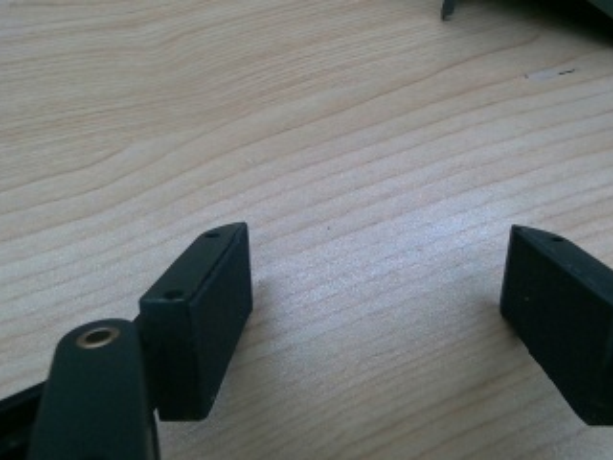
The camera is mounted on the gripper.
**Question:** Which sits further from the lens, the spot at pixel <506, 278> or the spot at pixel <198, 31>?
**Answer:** The spot at pixel <198, 31>.

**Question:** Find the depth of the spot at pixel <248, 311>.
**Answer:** ~10.4 cm.

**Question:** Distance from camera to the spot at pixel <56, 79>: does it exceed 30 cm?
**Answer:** Nope.

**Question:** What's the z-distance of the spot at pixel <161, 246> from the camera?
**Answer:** ~12.1 cm.

